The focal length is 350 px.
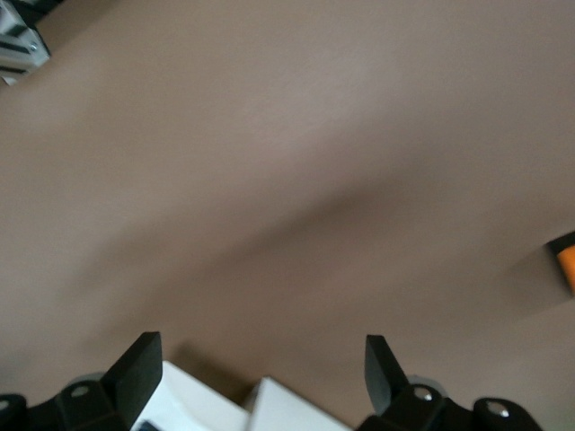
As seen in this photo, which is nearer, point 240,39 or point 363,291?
point 240,39

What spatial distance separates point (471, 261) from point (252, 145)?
13.39 inches

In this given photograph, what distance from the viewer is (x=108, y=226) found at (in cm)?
52.1

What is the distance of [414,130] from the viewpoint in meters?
0.440

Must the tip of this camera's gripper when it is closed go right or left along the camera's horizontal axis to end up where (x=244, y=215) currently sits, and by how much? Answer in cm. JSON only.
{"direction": "left", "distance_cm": 5.3}

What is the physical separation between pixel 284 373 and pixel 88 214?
1.287 ft

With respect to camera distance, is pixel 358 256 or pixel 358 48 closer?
pixel 358 48

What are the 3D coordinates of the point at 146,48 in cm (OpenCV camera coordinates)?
(-18.6, -22.0, 44.9)

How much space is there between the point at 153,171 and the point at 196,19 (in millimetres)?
208

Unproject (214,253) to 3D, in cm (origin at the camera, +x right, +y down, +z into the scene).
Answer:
(-11.2, 5.4, 51.5)

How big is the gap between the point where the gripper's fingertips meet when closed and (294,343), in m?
0.401

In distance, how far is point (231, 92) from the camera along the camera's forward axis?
17.80 inches

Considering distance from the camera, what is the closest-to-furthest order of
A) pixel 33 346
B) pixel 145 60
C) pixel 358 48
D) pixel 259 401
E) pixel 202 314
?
pixel 358 48
pixel 145 60
pixel 259 401
pixel 202 314
pixel 33 346

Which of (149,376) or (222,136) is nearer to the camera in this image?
(149,376)

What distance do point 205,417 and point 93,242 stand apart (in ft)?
1.020

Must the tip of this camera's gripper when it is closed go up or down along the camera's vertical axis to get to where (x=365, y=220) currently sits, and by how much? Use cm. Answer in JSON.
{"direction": "up", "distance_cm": 5.5}

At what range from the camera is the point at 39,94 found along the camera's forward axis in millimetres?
480

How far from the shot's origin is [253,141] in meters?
0.465

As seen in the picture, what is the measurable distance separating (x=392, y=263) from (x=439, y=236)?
7.4 centimetres

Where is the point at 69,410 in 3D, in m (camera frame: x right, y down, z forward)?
(-0.063, 0.055, 0.098)

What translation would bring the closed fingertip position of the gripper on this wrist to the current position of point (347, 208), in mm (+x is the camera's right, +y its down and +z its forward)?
(89, -71, 312)

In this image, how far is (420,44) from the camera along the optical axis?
1.358 feet

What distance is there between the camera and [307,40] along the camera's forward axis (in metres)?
0.426

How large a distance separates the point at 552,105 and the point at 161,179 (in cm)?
51.2

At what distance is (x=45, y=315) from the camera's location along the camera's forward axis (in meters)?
0.575

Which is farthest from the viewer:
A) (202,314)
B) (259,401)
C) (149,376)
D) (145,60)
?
(202,314)

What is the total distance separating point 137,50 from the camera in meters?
0.451
